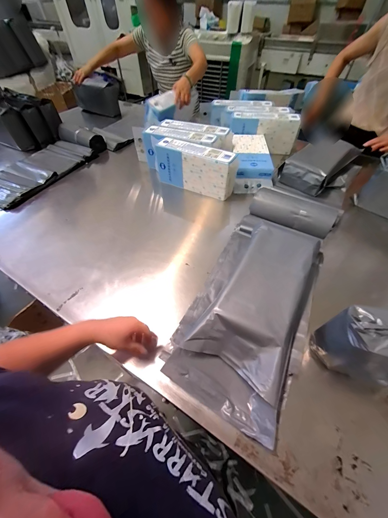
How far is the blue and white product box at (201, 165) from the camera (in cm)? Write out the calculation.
Edge pixels: (155, 158), (235, 178)
Actual size: about 33.1 cm
Apparent size = sqrt((235 - 155)^2 + (178 - 158)^2) = 82 px
Focal length: about 210 px
Depth = focal length * actual size / apparent size = 210 * 33.1 / 82 = 84.8 cm
